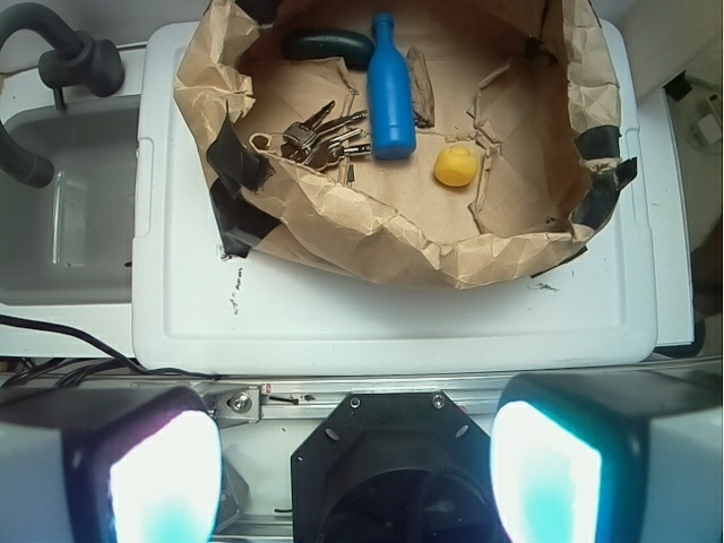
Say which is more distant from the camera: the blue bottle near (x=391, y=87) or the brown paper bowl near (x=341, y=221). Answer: The farther one is the blue bottle.
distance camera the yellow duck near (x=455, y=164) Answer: Roughly 277 mm.
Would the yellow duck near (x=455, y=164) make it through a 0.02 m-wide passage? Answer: No
